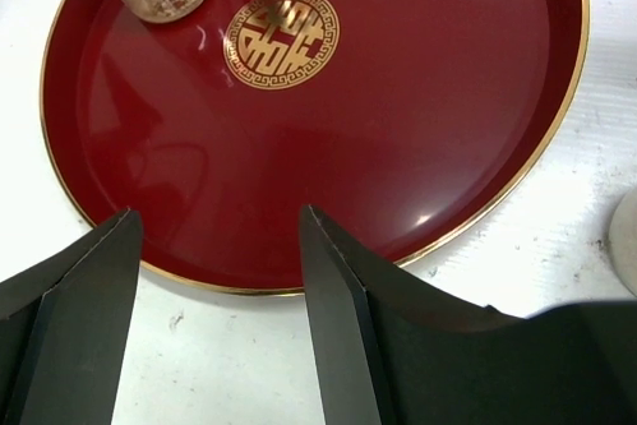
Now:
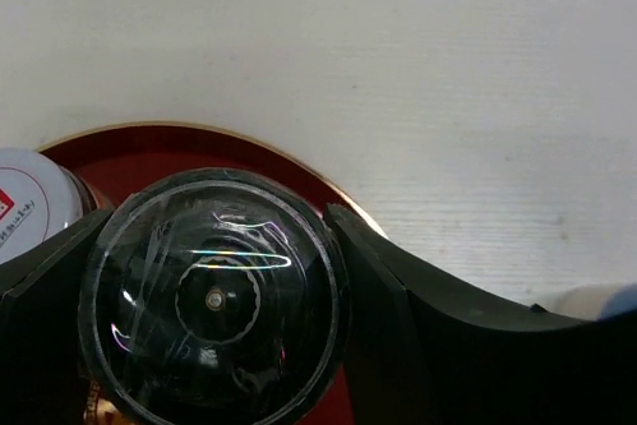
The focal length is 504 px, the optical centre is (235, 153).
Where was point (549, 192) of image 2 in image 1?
out of view
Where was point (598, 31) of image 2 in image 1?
out of view
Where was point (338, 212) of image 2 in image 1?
on the gripper
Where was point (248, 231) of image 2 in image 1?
out of view
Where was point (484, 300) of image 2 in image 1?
on the gripper
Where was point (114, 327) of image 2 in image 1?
moved
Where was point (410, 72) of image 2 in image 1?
out of view
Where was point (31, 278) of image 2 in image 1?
on the gripper
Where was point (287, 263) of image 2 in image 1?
out of view
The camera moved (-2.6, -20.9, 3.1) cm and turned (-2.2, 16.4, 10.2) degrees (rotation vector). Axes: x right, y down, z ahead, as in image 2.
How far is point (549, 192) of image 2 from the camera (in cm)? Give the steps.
Same point in image 1: out of view, so can't triangulate
Depth: about 27.0 cm
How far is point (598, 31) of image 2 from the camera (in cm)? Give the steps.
Same point in image 1: out of view, so can't triangulate
Depth: about 29.3 cm
